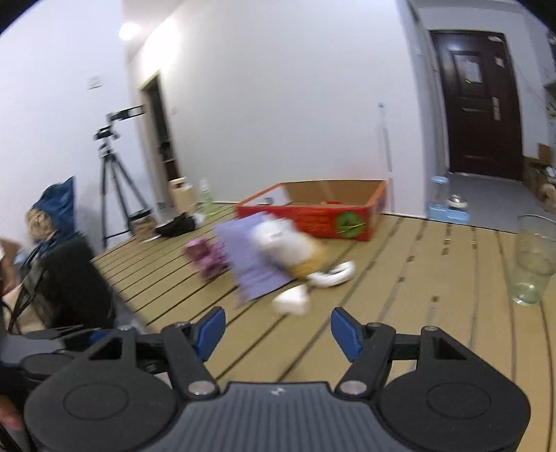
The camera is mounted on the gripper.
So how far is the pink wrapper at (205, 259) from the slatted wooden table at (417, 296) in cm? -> About 34.4cm
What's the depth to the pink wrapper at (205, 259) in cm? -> About 44.0cm
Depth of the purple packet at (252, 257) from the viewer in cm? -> About 39.8cm
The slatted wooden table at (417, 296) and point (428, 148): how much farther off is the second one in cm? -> About 111.2cm
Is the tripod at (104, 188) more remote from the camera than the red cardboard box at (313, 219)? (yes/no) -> Yes
